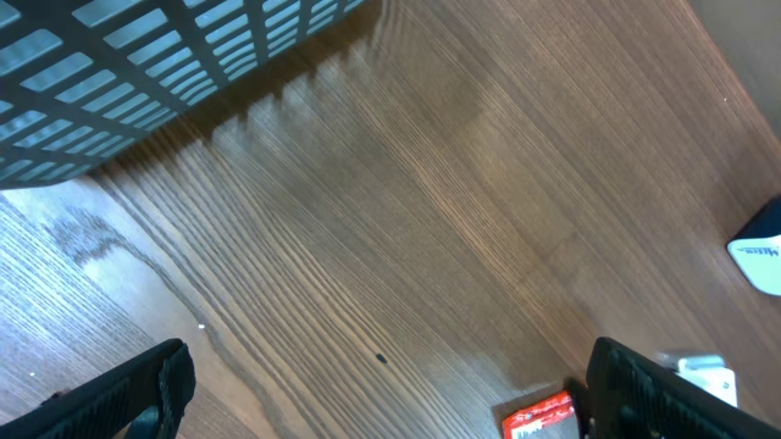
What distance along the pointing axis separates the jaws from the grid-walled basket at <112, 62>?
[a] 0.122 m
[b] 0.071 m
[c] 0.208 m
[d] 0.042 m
a
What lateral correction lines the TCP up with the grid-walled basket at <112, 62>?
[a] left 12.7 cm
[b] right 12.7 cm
a
